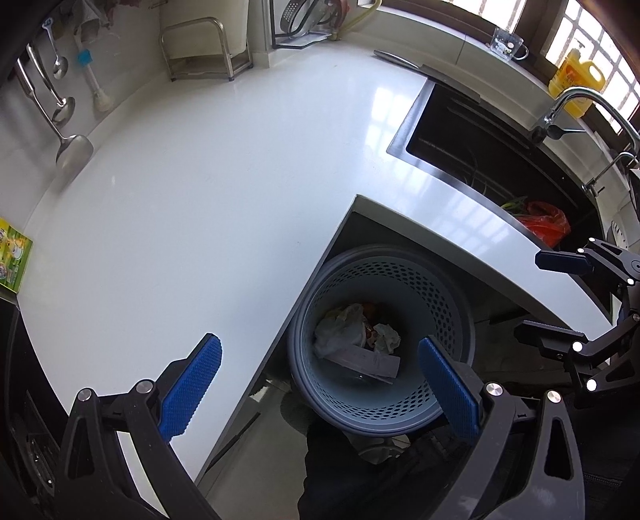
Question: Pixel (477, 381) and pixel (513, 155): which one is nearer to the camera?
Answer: Pixel (477, 381) is the nearer one.

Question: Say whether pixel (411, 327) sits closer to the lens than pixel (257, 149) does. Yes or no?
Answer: no

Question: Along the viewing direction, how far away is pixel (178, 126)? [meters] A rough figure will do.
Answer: The depth is 0.33 meters.

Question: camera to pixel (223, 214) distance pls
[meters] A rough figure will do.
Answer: That's 0.27 meters.

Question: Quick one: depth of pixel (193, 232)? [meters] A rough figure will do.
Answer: 0.26 meters or so.

